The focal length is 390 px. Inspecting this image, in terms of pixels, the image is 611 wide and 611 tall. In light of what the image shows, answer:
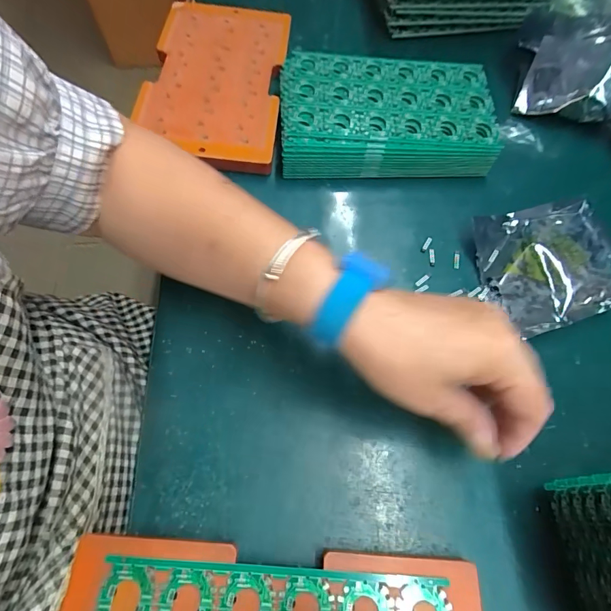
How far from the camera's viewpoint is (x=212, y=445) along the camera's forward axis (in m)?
0.269

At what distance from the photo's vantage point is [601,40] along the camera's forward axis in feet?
1.316

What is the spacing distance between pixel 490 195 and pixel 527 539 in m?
0.293

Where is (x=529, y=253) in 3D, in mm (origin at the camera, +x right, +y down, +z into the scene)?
(190, -44, 331)

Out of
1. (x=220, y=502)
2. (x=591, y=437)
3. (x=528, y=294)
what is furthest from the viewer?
(x=528, y=294)

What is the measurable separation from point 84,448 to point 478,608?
0.279 m

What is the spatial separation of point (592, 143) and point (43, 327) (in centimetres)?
55.7

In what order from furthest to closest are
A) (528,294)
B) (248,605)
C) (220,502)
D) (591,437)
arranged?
1. (528,294)
2. (591,437)
3. (220,502)
4. (248,605)

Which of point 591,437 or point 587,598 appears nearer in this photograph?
point 587,598

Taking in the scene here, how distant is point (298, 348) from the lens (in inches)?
11.78

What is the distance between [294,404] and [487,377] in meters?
0.138

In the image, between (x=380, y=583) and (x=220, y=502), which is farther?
(x=220, y=502)

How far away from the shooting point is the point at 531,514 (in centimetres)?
25.7

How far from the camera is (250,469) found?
263 millimetres

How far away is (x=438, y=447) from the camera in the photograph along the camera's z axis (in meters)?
0.272

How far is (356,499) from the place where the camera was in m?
0.259

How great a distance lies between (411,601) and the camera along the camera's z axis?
222 millimetres

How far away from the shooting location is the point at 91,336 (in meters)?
0.337

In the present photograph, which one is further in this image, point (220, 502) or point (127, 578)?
point (220, 502)

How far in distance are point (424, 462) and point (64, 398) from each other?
263 mm

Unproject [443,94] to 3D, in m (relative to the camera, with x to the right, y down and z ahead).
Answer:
(0.140, -0.213, 0.394)

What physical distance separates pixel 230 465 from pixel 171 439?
0.046 metres

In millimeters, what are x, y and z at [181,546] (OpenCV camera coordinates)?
(-75, 145, 229)
